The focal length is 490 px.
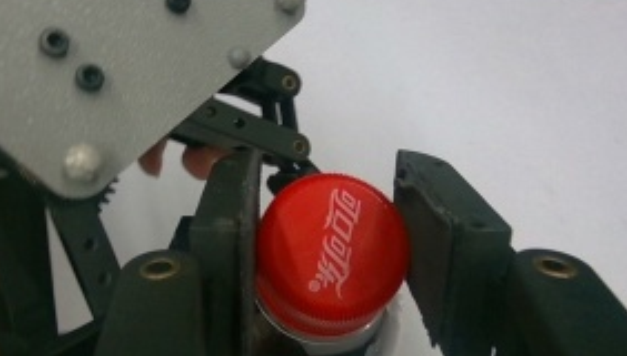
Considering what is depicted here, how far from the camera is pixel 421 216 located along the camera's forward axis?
0.284 ft

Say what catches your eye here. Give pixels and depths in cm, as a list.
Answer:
- cap [330,250]: 8.7 cm

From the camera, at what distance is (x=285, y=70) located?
16.2 centimetres

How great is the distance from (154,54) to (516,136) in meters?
0.313

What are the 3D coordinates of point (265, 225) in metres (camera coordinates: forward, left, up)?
(0.088, 0.009, -0.009)

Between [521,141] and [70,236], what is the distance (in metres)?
0.307

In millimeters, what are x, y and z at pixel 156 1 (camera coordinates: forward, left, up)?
(83, 28, 32)

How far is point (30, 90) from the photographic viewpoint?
73 millimetres

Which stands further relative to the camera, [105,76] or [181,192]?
[181,192]

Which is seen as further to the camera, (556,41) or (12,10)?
(556,41)

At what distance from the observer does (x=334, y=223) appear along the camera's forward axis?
0.089 meters

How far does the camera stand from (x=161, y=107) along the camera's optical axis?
3.32 inches

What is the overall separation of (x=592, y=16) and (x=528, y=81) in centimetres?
10.1

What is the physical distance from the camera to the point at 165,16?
0.277 feet

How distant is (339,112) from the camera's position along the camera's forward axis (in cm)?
33.8

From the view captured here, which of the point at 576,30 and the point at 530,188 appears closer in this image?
the point at 530,188

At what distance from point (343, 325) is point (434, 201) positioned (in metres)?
0.027

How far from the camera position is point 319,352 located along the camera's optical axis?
5.12 inches
